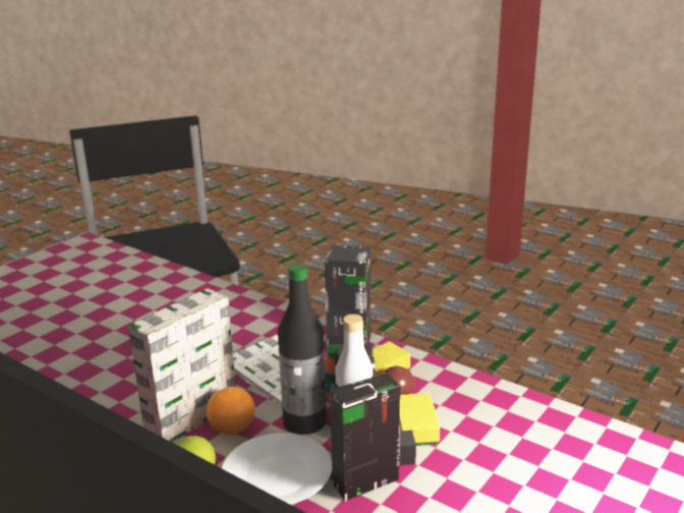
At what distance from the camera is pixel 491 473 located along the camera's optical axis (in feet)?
4.134

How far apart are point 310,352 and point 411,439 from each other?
21.5 cm

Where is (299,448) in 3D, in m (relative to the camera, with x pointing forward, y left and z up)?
(1.314, 0.070, -0.317)

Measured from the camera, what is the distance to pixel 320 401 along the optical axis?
1.350 m

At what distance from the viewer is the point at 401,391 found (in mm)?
1403

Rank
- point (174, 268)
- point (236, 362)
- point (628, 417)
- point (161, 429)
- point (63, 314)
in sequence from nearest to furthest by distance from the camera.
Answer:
point (161, 429)
point (236, 362)
point (63, 314)
point (174, 268)
point (628, 417)

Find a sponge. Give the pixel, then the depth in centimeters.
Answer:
(419, 418), 133.4 centimeters

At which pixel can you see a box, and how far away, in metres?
[182,361], 1.321 metres

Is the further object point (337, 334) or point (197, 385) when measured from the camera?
point (337, 334)

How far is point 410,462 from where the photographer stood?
4.208ft

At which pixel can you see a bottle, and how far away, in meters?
(301, 359), 1.298 meters

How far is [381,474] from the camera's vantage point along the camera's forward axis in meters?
1.228

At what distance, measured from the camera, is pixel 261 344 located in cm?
160.9

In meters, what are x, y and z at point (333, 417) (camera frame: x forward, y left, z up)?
(1.181, 0.013, -0.240)

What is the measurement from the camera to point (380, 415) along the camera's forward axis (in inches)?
46.43

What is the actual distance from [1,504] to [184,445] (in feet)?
1.008

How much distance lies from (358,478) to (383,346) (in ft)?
1.236

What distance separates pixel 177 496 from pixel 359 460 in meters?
0.511

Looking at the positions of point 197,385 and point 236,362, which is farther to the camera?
point 236,362

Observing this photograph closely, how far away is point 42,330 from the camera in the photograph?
67.16 inches
